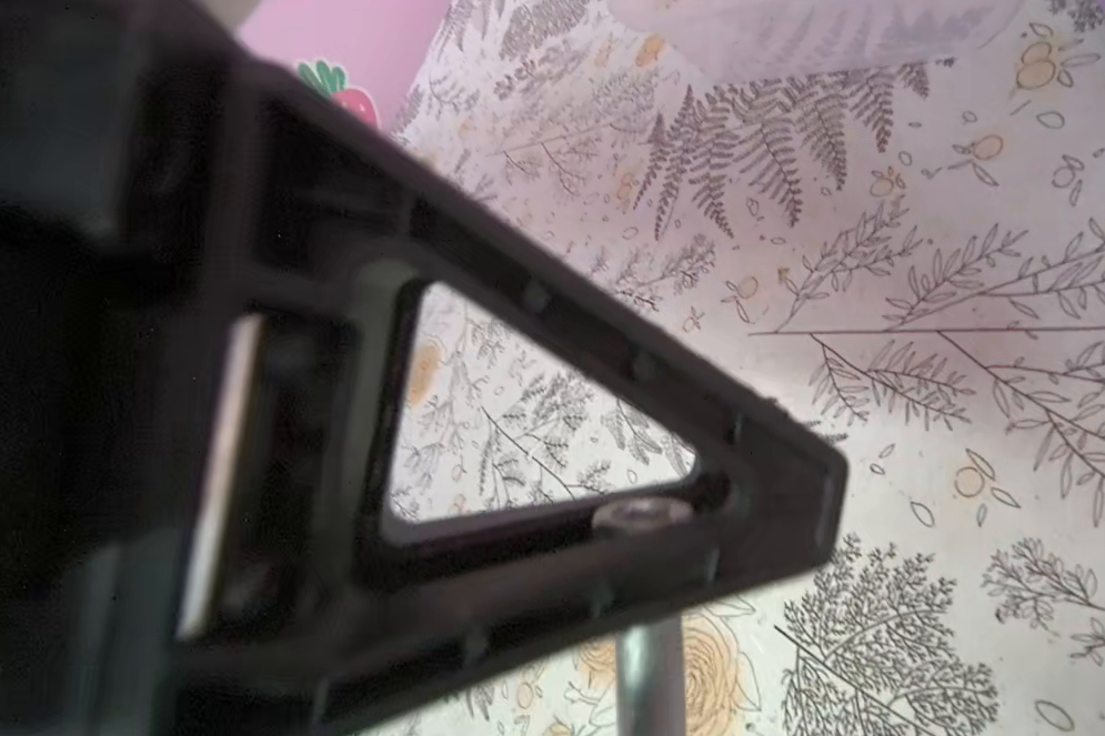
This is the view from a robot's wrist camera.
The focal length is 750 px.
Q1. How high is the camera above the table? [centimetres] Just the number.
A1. 18.6

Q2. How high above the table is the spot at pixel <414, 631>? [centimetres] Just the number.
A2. 13.9

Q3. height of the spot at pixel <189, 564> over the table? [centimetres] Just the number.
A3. 16.2

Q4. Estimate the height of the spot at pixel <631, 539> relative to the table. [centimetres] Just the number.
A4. 11.8

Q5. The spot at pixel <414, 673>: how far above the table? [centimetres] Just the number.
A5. 13.7

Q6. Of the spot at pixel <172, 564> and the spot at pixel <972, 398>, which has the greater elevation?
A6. spot at pixel <172, 564>

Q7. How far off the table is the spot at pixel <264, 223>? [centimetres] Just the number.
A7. 16.9

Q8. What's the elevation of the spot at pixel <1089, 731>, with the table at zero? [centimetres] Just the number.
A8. 0.0

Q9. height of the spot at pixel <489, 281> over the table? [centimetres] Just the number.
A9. 14.8

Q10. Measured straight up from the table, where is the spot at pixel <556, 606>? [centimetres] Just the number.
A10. 12.4

